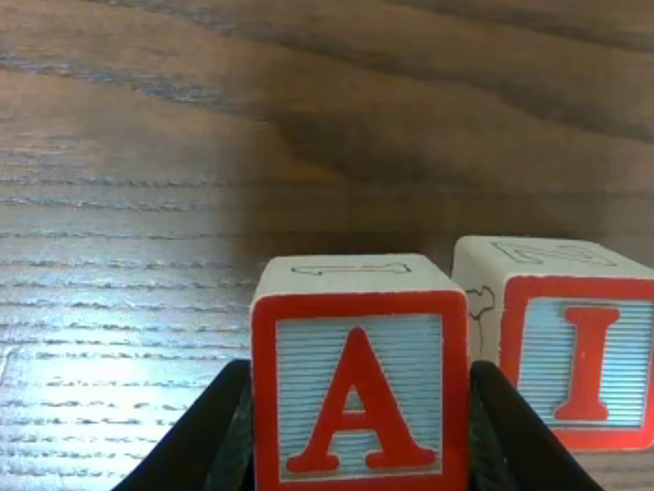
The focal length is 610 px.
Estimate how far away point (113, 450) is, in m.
0.123
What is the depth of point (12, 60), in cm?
11.3
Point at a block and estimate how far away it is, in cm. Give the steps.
Pixel: (358, 315)
Opposite edges: (253, 380), (467, 380)
Apparent size = 467 - 253 = 214 px
Real size ≈ 2.8 cm
Depth = focal length × real size / apparent size = 610 × 2.8 / 214 = 8.0 cm
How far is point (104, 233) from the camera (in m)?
0.118
